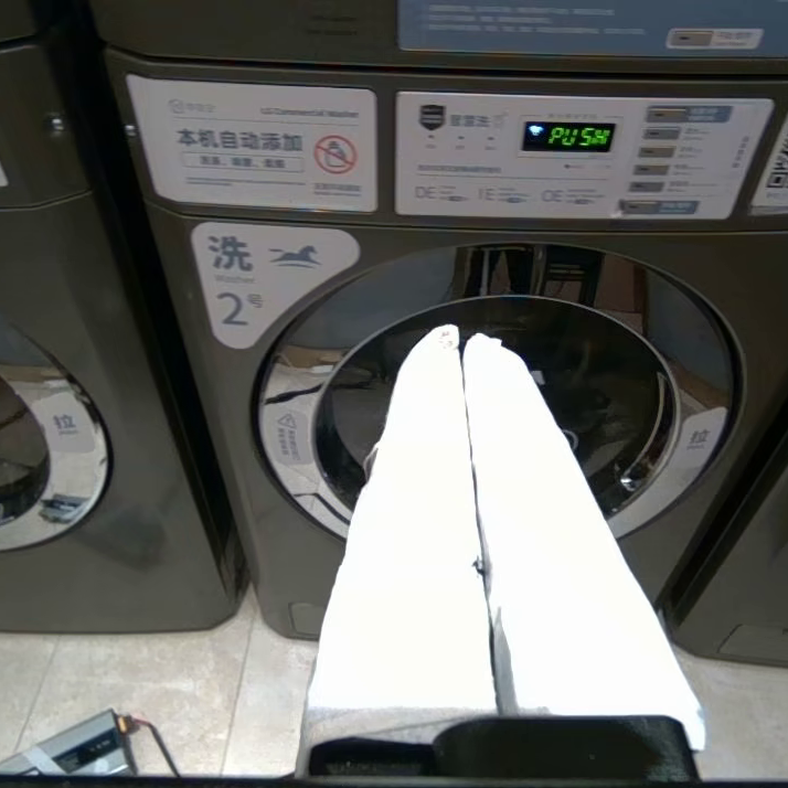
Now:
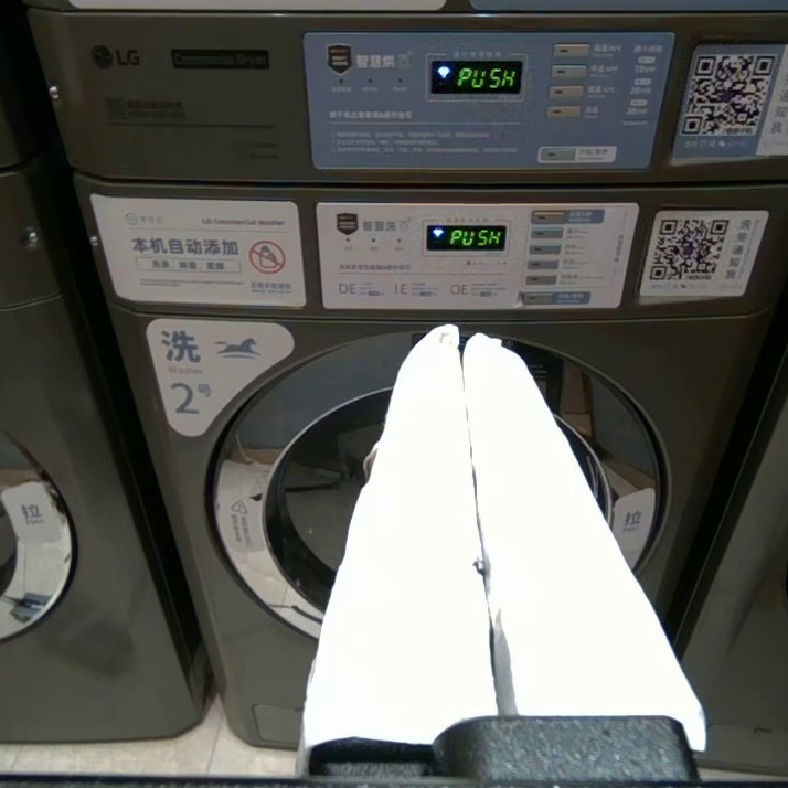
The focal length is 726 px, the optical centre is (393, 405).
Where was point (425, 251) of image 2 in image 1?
[519, 151]
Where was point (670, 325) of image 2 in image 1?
[778, 238]
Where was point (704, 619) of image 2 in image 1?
[753, 528]
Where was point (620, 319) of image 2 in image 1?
[725, 231]
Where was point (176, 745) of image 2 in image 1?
[211, 636]
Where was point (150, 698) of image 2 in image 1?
[184, 591]
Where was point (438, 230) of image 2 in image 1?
[537, 126]
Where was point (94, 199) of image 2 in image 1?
[131, 81]
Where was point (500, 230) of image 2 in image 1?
[608, 128]
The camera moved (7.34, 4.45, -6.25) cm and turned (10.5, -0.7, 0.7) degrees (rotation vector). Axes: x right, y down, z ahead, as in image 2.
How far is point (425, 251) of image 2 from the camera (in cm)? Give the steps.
In image 1: (519, 151)
Lens distortion: small
Without the rotation = (519, 151) rotated by (-10.5, 0.7, -0.7) degrees = (520, 291)
Shift in x = 520 - 425 = 95 px
Pixels from centre = 520 - 393 = 127 px
Depth = (focal length * move right - pixels from centre * move ahead) / shift = (726 * 7.34 - 127 * (-6.25)) / 95 = (5328.84 - (-793.75)) / 95 = 6122.59 / 95 = 64.4 cm
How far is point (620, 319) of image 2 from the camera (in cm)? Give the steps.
In image 1: (725, 231)
Lens distortion: small
Without the rotation = (725, 231) rotated by (-10.5, 0.7, -0.7) degrees = (725, 363)
Shift in x = 725 - 620 = 105 px
Pixels from centre = 725 - 393 = 332 px
Depth = (focal length * move right - pixels from centre * move ahead) / shift = (726 * 7.34 - 332 * (-6.25)) / 105 = (5328.84 - (-2075)) / 105 = 7403.84 / 105 = 70.5 cm
